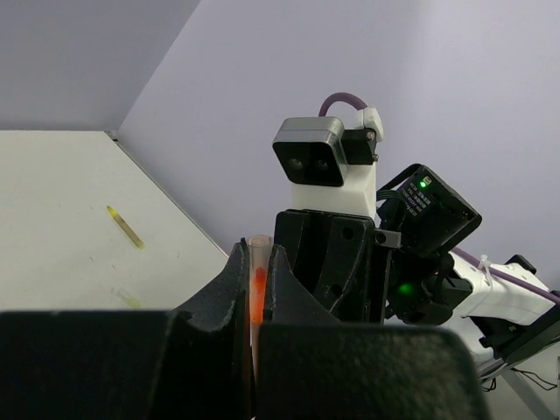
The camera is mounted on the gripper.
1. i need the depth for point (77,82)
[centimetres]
Around 66.9 centimetres.
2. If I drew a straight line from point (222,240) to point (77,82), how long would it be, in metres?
Roughly 0.460 metres.
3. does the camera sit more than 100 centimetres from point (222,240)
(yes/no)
no
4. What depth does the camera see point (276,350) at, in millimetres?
Approximately 33 millimetres.
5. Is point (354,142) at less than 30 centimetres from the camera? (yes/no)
yes
